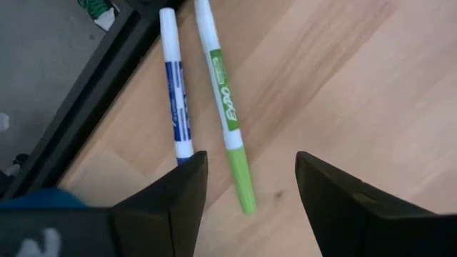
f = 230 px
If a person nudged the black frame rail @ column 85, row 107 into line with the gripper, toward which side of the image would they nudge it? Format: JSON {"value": "right"}
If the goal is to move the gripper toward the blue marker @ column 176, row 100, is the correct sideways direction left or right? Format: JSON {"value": "left"}
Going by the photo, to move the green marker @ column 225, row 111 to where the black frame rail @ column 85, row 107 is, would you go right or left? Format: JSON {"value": "left"}
